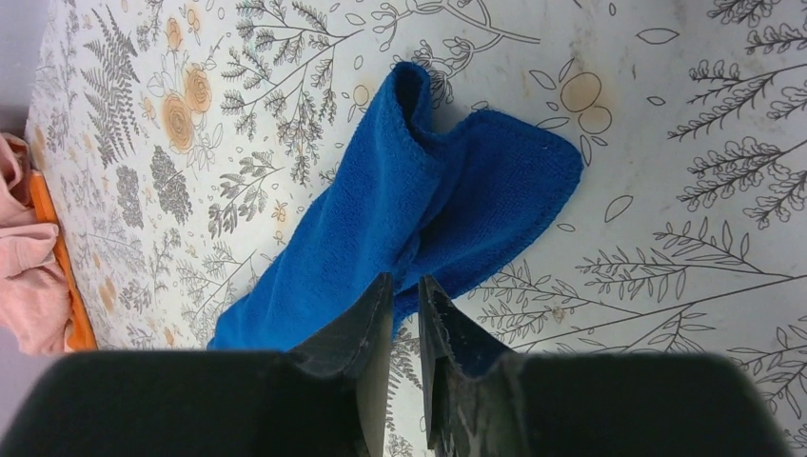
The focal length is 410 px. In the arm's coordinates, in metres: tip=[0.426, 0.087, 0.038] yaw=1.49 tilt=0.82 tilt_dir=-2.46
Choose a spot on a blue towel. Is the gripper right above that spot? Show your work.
Blue towel: at (438, 204)
Spot straight below the gripper: (437, 262)
Error right in the image ≈ 0.000 m
Error up in the image ≈ 0.025 m
Image right, in the arm's axes = (cos(yaw), sin(yaw)) = (cos(1.49), sin(1.49)) = (0.081, 0.997)
Image up, in the arm's axes = (-sin(yaw), cos(yaw)) = (-0.997, 0.081)
Move = error right · image right + error up · image up = 0.000 · (0.081, 0.997) + 0.025 · (-0.997, 0.081) = (-0.025, 0.002) m
New position = tip + move = (0.426, 0.087) + (-0.025, 0.002) = (0.401, 0.089) m
Distance to move = √((-0.025)² + 0.002²) = 0.025 m
Lined up (within 0.02 m)? 0.025 ≥ 0.02, so no
